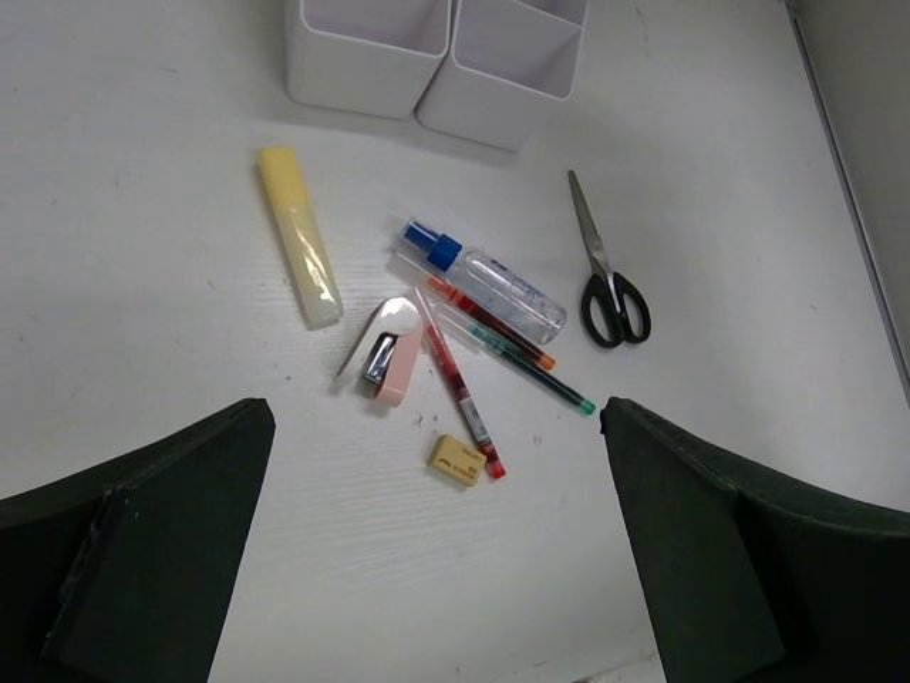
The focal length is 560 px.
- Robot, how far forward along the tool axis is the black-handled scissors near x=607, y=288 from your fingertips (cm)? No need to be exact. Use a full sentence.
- The remaining forward travel before the fingers are even with the black-handled scissors near x=607, y=288 is 24cm.
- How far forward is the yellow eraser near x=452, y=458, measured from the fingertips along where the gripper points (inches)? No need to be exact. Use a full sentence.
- For the fingertips to be even with the yellow eraser near x=452, y=458, the arm must advance 4in.
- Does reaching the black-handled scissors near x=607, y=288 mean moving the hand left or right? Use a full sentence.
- The side of the gripper that the black-handled scissors near x=607, y=288 is on is the right.
